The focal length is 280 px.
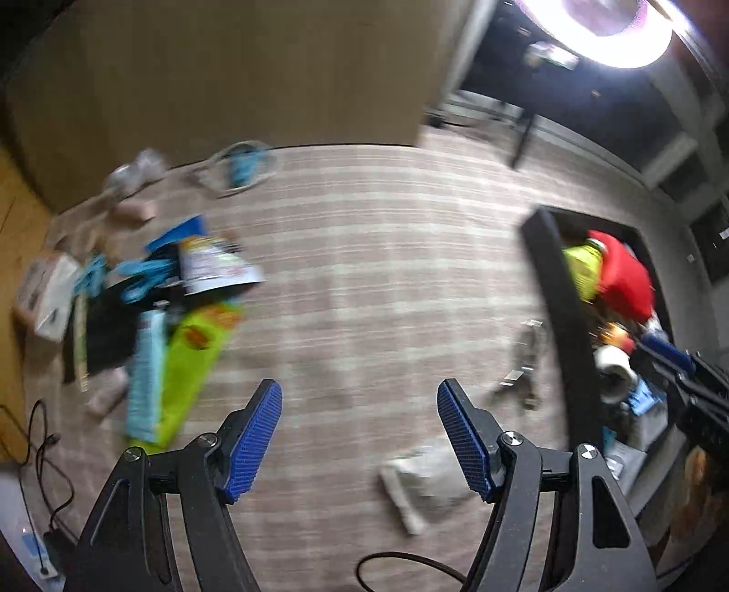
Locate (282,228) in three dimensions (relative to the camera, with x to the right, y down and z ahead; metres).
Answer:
(-0.074, -0.072, 0.261)

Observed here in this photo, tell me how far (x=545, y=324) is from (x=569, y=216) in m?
0.152

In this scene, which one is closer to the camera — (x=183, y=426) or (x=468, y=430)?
(x=468, y=430)

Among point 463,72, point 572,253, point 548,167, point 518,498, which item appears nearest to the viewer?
point 518,498

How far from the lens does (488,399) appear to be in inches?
9.27

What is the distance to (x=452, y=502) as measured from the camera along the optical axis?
0.199m

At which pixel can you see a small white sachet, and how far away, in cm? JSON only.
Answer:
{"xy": [421, 487], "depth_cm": 20.1}

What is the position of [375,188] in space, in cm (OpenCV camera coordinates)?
(1.8, -12.6, 29.3)

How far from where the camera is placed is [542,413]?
0.236 metres

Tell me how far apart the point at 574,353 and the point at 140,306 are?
435mm

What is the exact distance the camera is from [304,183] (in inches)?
11.10

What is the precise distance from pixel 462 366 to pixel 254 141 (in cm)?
33.2

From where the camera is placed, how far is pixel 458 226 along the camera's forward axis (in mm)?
294

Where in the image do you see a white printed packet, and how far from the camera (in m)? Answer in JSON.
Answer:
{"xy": [219, 268], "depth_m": 0.217}

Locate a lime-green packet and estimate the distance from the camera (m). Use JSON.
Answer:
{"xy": [191, 364], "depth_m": 0.197}

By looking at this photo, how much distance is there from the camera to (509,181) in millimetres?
341

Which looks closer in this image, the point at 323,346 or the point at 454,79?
the point at 323,346

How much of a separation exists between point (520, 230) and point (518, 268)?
0.059 metres

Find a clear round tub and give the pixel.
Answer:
[238, 169]

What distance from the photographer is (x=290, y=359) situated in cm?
22.3

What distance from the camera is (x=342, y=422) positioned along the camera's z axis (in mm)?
213
